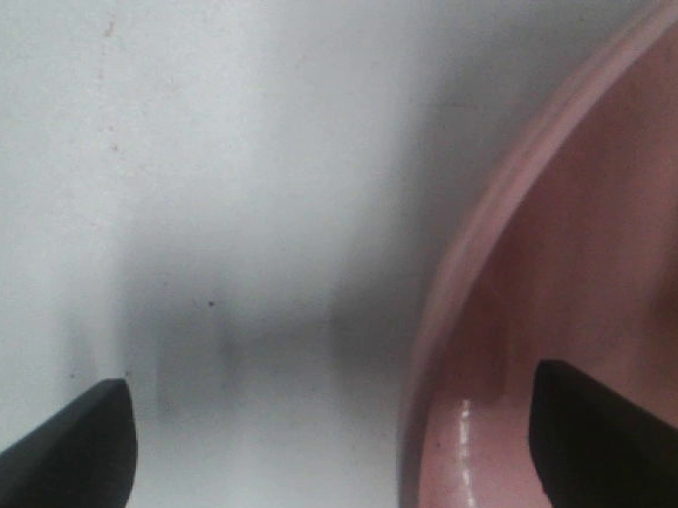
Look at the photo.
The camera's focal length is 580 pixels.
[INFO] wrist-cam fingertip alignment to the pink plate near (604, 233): Right: 2.2 inches, up: 1.4 inches.
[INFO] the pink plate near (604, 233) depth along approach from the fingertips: 0.3 inches.
